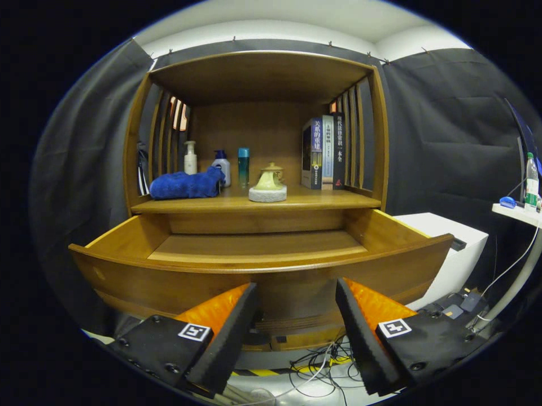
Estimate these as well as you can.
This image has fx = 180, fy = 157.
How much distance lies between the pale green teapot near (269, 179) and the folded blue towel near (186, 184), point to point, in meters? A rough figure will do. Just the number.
0.19
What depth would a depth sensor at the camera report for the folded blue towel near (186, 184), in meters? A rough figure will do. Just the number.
0.39
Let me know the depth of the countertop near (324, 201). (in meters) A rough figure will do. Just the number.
0.36
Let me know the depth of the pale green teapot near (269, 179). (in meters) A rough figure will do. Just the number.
0.37
